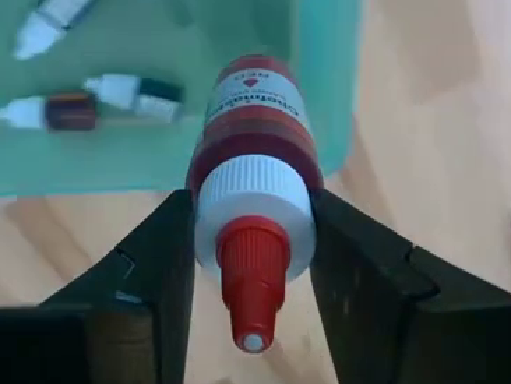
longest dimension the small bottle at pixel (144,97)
5.2 cm

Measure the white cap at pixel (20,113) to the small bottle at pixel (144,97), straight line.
6.3 cm

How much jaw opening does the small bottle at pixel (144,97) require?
1.7 cm

